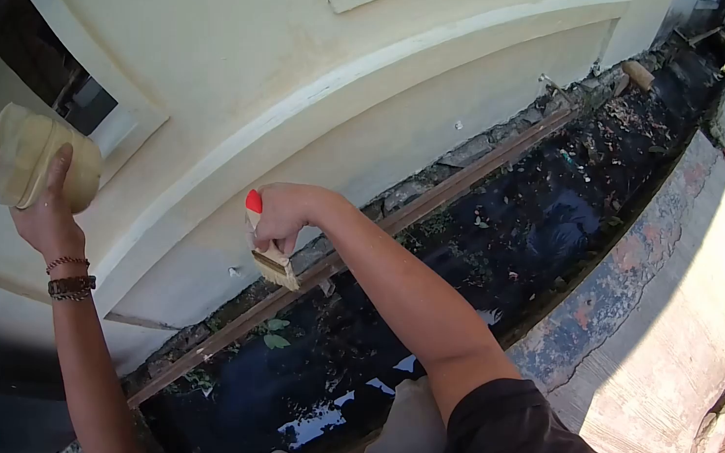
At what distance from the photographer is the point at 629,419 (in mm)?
382

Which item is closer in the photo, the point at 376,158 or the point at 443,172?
the point at 376,158

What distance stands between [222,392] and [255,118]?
981 millimetres

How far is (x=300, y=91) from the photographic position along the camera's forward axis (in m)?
0.396

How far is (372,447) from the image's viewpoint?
0.272m

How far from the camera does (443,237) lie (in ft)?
3.132

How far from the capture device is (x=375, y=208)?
80.5cm

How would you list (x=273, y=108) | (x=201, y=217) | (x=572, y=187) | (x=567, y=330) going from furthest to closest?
(x=572, y=187), (x=567, y=330), (x=201, y=217), (x=273, y=108)

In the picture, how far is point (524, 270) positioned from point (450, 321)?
0.741 m

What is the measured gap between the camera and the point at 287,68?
363mm

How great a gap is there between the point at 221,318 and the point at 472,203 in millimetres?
888

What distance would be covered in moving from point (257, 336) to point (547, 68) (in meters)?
1.241

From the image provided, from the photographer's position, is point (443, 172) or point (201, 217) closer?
point (201, 217)

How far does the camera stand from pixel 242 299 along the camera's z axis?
799 millimetres

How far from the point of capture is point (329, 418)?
2.672 ft

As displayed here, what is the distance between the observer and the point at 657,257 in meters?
0.505

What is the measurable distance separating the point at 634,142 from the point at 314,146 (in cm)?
137.3

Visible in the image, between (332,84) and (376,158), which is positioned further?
(376,158)

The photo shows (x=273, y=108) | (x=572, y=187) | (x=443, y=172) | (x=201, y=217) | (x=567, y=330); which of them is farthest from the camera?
(x=572, y=187)

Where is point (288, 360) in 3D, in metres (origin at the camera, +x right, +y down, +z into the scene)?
(-0.255, 0.442, 0.911)

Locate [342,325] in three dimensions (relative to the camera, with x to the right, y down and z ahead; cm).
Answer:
(-6.8, 31.3, 91.6)

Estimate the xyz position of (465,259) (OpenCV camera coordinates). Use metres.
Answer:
(0.325, 0.104, 0.908)

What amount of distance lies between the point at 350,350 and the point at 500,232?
2.035 feet
